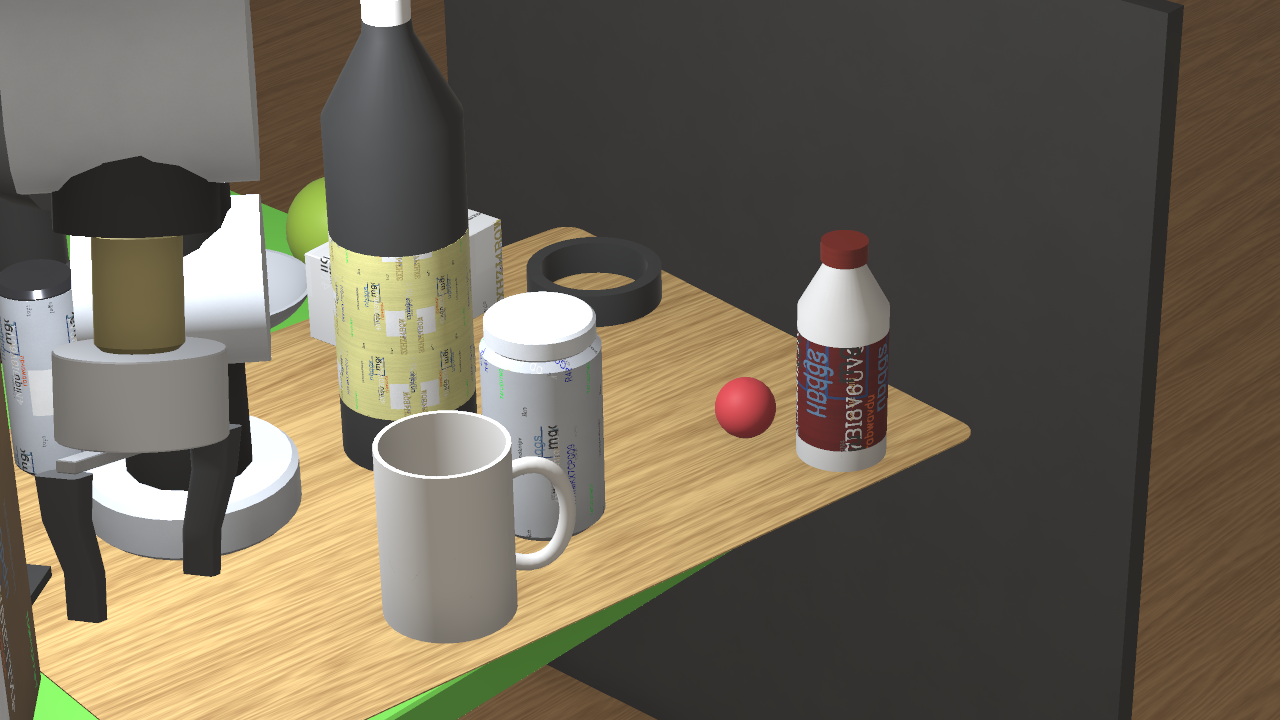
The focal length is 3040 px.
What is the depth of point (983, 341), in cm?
232.3
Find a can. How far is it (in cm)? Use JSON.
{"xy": [28, 355], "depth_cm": 190.2}
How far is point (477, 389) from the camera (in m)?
2.045
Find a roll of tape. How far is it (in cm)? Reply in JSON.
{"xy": [601, 261], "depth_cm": 219.4}
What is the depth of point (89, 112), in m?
1.376
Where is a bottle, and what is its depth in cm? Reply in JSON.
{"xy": [397, 232], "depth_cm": 186.4}
